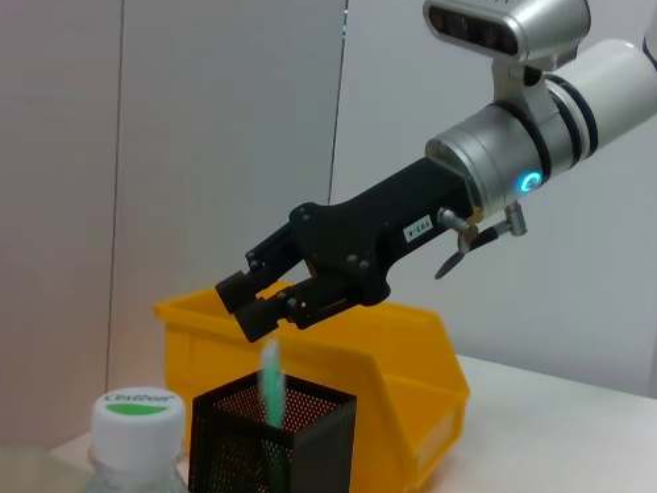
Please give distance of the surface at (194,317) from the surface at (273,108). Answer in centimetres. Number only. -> 32.4
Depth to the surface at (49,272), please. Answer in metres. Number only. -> 0.589
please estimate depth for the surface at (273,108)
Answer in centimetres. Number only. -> 84.4
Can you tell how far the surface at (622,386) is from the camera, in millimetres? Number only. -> 918
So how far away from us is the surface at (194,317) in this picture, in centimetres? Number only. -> 59.0
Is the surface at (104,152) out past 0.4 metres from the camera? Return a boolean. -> True
